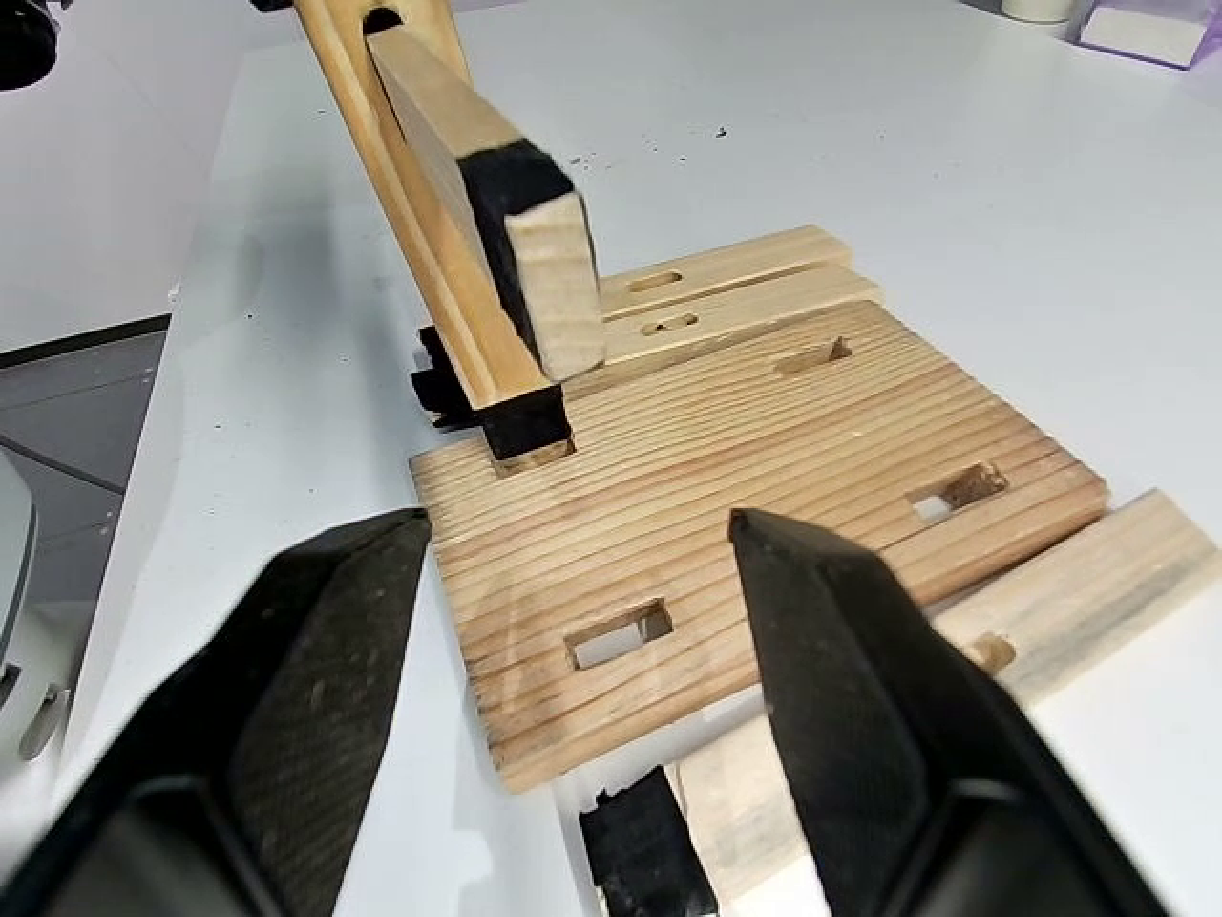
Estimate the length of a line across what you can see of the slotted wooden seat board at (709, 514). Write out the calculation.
Real size ≈ 22.9 cm
Edge pixels: (456, 630), (986, 388)
Apparent size = √((986 − 456)² + (630 − 388)²) = 583 px
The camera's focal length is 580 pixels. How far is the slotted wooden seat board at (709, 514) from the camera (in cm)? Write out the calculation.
Depth = focal length × real size ÷ apparent size = 580 × 22.9 ÷ 583 = 22.8 cm
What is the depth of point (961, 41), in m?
0.520
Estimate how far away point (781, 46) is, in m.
0.537
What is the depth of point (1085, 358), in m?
0.275
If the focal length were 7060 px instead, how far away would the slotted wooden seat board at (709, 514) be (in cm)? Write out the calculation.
Depth = focal length × real size ÷ apparent size = 7060 × 22.9 ÷ 583 = 277.3 cm
